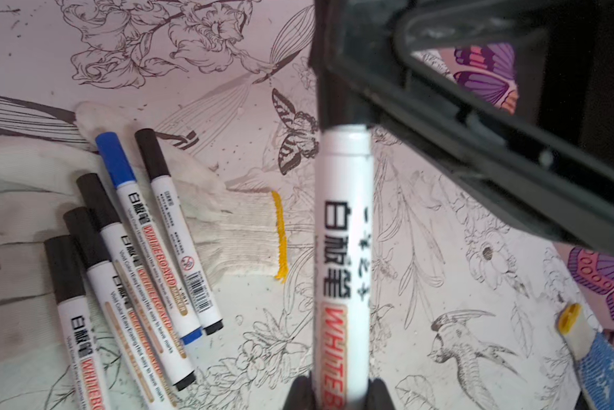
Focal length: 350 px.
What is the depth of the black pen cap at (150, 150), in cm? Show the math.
Actual size ≈ 3.4 cm
Opposite edges: (143, 128), (159, 176)
Size in the image = √((159 - 143)² + (176 - 128)²) = 51 px
Depth = focal length × actual size / size in the image = 350 × 3.4 / 51 = 23.3 cm
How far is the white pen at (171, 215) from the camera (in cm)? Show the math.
Actual size ≈ 13.7 cm
Opposite edges: (141, 128), (213, 332)
Size in the image = √((213 - 141)² + (332 - 128)²) = 216 px
Depth = focal length × actual size / size in the image = 350 × 13.7 / 216 = 22.2 cm
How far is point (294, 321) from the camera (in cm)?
27.8
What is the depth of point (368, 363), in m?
0.08
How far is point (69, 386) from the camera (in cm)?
19.5
